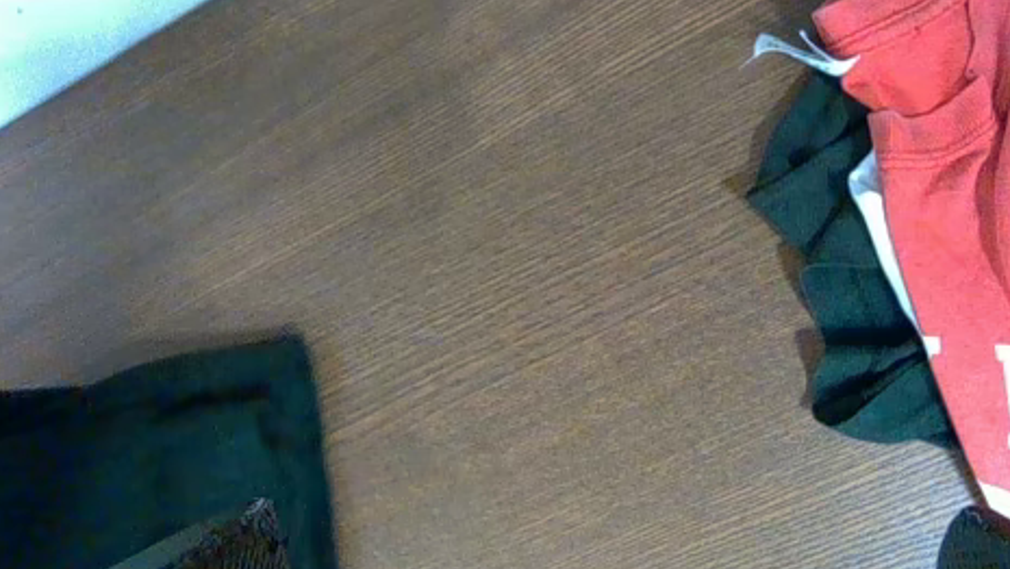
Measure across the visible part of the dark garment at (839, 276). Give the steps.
Actual size ≈ 14.9 cm
Edges: (793, 102), (884, 442)
Size in pixels = √((884 - 793)² + (442 - 102)²) = 352 px
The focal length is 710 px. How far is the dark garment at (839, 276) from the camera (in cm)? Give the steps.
Distance from the camera = focal length × actual size / size in pixels = 710 × 14.9 / 352 = 30.1 cm
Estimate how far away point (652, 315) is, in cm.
31.9
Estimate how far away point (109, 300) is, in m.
0.375
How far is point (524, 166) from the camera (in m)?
0.336
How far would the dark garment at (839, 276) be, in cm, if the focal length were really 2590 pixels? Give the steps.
Distance from the camera = focal length × actual size / size in pixels = 2590 × 14.9 / 352 = 109.6 cm
